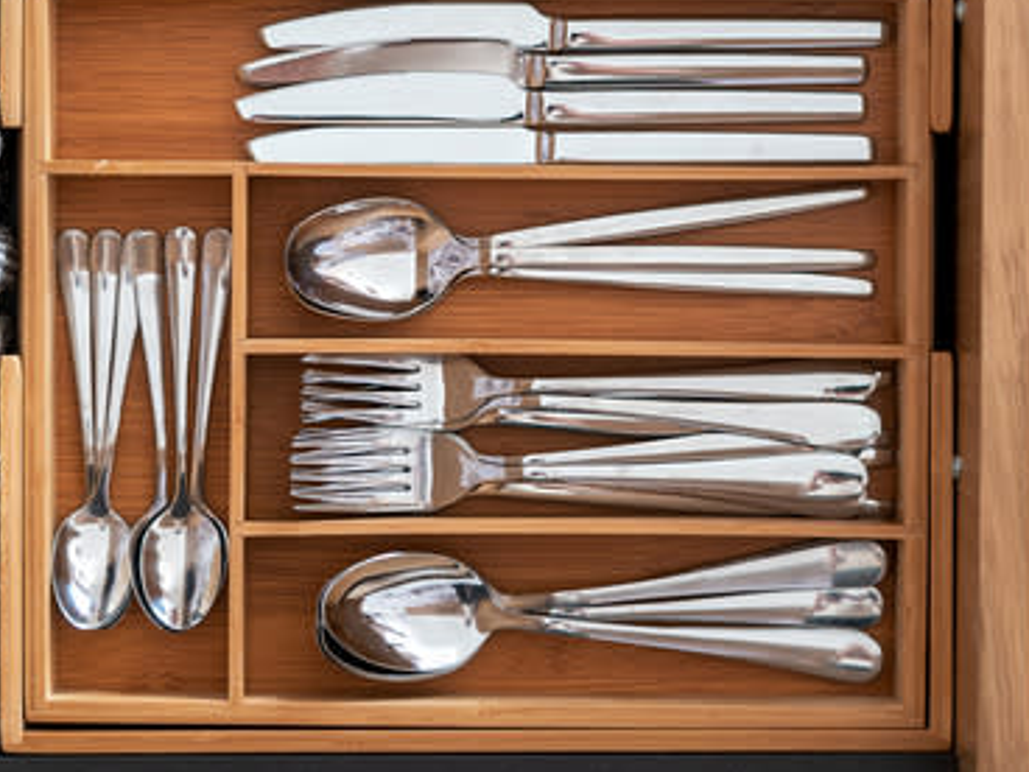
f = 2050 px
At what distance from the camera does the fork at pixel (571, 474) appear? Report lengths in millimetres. ~722 millimetres
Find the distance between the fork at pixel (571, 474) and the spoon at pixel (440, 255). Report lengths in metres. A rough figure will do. ~0.09 metres
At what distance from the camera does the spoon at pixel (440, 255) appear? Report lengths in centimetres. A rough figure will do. ~73 centimetres
